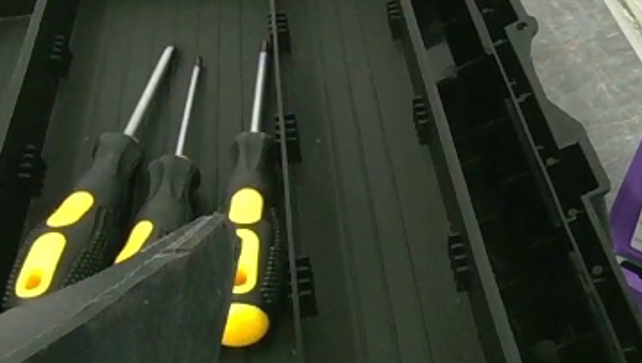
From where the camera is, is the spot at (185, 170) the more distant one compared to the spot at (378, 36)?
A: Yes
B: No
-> B
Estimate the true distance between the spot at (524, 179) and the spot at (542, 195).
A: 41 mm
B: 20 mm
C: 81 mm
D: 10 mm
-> B
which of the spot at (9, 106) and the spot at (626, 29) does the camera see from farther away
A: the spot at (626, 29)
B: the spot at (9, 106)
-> A
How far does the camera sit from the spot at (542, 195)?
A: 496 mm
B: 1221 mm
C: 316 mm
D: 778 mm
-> C
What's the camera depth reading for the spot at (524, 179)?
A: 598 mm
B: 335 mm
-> B
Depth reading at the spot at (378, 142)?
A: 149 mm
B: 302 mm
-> B
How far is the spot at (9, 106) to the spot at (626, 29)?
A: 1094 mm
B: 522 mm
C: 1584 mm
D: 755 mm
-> B
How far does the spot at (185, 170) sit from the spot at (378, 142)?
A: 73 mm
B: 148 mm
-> A
